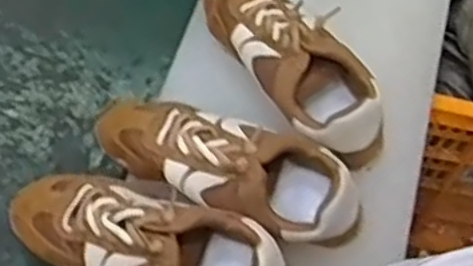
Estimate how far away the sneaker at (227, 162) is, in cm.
64.6
